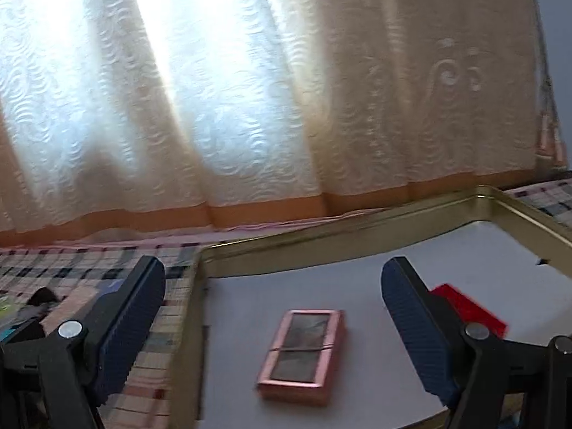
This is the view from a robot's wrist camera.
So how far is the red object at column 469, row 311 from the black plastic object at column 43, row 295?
35.1 cm
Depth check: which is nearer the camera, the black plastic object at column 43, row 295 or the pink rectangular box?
the pink rectangular box
